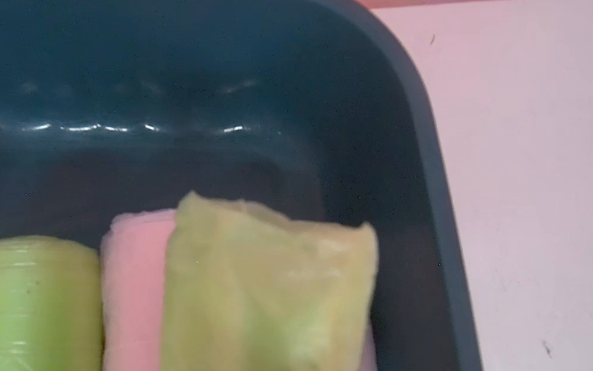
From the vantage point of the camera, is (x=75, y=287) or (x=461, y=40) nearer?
(x=75, y=287)

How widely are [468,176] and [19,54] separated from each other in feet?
0.709

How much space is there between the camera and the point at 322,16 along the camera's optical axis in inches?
5.88

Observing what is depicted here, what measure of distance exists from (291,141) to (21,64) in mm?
115

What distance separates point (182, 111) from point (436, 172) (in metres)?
0.104

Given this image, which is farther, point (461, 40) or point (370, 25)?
point (461, 40)

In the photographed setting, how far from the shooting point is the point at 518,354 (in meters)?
0.206

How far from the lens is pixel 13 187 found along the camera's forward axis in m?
0.162

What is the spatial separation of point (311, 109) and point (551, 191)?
0.146 metres

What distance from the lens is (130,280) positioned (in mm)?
126

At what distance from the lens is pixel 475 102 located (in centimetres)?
24.5

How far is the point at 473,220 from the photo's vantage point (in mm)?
222

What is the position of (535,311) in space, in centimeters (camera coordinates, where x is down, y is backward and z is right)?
(6.0, -21.6, 11.7)

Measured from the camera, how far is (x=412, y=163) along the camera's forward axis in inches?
5.70

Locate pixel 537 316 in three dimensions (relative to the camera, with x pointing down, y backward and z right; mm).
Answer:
(62, -215, 117)

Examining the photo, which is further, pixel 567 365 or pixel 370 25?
pixel 567 365

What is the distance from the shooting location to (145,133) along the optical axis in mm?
178
